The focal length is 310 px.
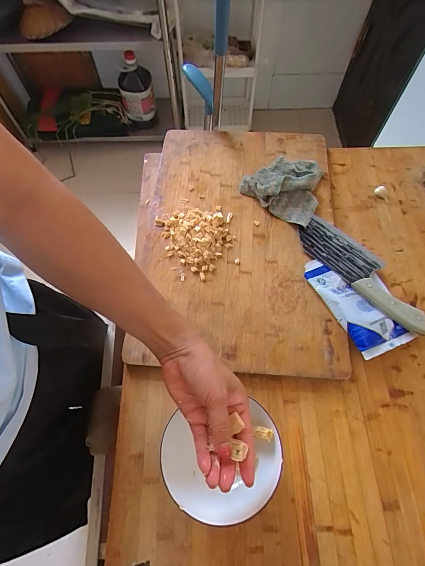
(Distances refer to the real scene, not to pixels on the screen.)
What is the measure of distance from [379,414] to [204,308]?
0.295 meters

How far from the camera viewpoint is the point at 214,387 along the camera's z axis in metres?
0.302

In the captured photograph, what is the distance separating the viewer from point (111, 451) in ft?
1.697

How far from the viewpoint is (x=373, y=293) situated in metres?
0.485

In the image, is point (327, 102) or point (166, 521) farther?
point (327, 102)

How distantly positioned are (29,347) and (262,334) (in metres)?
0.306

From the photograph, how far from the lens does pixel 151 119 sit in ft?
4.871

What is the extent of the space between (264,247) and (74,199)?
0.337 meters

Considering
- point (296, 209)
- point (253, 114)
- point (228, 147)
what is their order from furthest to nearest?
1. point (253, 114)
2. point (228, 147)
3. point (296, 209)

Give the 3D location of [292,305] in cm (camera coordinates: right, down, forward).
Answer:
(12.8, 3.5, 48.9)

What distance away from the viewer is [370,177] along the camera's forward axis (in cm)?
62.3

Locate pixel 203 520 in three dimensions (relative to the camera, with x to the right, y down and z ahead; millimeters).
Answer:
(-10, 257, 331)

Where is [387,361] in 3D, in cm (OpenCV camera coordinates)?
(26.6, 11.9, 46.6)

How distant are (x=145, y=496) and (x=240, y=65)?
139.1 cm

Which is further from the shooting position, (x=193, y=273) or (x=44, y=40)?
(x=44, y=40)

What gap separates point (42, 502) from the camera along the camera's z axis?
370 millimetres

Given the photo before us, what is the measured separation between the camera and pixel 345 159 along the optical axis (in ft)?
2.107

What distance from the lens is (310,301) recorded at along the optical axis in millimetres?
491

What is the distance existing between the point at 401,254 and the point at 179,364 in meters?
0.458

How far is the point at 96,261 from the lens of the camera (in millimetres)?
283

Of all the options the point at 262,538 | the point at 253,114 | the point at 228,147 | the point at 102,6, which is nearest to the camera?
the point at 262,538

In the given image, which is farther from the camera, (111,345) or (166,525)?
(111,345)

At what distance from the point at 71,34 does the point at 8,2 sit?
270 millimetres
